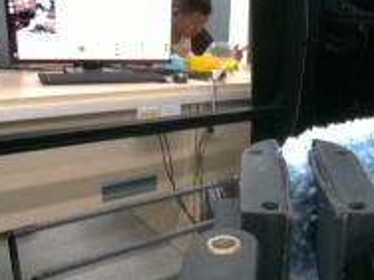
3D dist the spot at pixel (x=94, y=74) to the spot at pixel (x=28, y=163): 0.44 m
the spot at pixel (x=283, y=82) range from camera: 1.46 m
depth to the spot at pixel (x=309, y=239): 0.09 m
